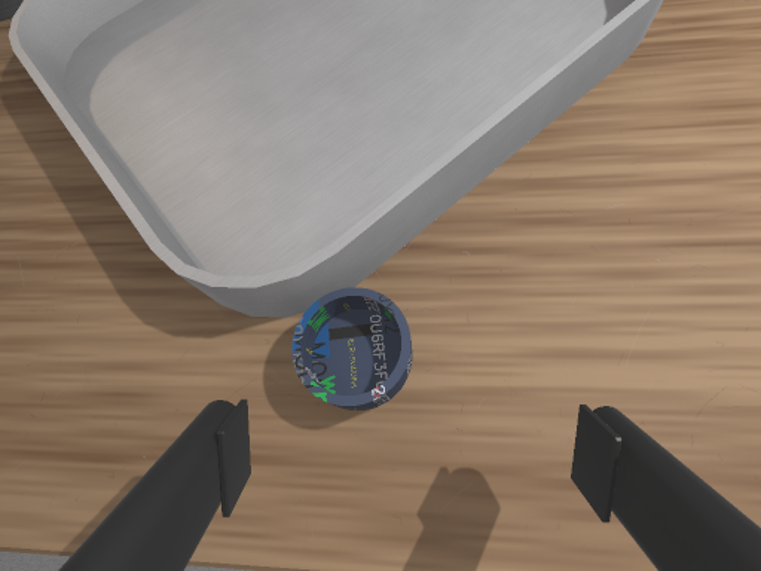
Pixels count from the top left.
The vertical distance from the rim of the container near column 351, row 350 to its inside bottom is 1.6cm.
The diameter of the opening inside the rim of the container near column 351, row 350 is 3.9cm.
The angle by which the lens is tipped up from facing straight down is 24 degrees.
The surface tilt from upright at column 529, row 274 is 90 degrees.
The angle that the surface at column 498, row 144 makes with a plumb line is 0 degrees.
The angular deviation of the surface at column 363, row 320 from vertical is 90 degrees.
